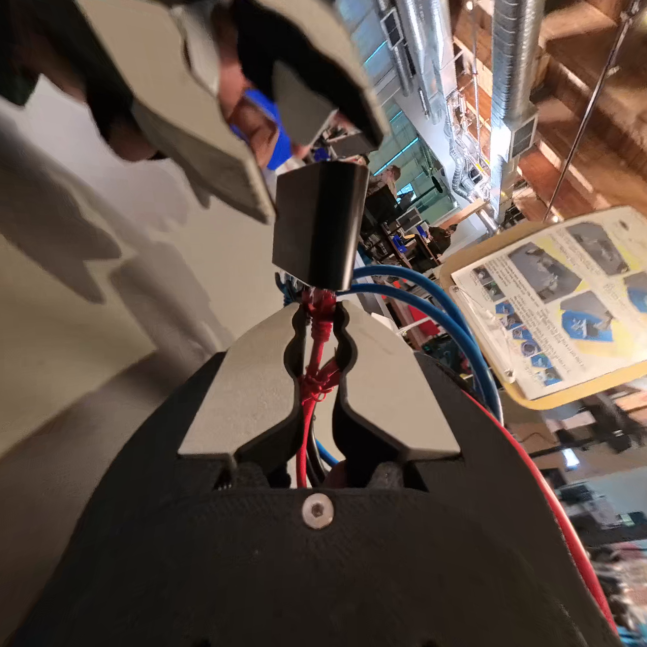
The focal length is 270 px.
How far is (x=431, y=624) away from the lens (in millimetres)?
38

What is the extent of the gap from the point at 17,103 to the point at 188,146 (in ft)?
0.524

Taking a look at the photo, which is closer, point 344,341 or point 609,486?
point 344,341

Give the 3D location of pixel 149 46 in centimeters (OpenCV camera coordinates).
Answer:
(-5.9, -9.5, 9.3)

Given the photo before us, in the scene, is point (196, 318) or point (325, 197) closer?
point (325, 197)

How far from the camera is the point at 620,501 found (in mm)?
4971

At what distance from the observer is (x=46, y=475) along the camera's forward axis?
0.102m

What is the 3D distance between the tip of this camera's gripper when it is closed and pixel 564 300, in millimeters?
579

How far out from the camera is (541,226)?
55.8 centimetres

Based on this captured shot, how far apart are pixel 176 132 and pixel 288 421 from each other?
10.1 centimetres

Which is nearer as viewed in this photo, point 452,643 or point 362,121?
point 452,643

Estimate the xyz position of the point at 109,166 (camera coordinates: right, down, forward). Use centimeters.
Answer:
(-16.1, -11.8, 20.3)

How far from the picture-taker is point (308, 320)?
0.447 feet

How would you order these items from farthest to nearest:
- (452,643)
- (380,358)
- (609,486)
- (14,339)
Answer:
(609,486), (14,339), (380,358), (452,643)

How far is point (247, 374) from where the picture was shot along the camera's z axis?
8.6 centimetres

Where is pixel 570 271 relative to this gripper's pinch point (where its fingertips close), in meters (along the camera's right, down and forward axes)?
(0.472, -0.091, 0.374)

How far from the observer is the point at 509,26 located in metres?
2.494

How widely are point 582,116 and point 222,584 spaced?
18.308ft

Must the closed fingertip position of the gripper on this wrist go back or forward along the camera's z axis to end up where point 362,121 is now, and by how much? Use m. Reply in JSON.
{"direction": "back", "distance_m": 0.022}

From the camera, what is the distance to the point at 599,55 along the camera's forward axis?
261.2 cm

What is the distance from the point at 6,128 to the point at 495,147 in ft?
17.933

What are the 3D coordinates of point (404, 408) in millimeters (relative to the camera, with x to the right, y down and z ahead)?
(22, 23, 74)

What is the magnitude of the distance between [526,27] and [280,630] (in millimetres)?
4061

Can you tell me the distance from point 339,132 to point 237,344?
157.10 inches

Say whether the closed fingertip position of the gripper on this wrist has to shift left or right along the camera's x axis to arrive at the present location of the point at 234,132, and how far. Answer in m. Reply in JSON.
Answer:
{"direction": "left", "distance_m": 0.056}

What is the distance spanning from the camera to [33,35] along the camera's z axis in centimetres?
12.2

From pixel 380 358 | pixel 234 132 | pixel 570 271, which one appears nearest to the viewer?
pixel 380 358
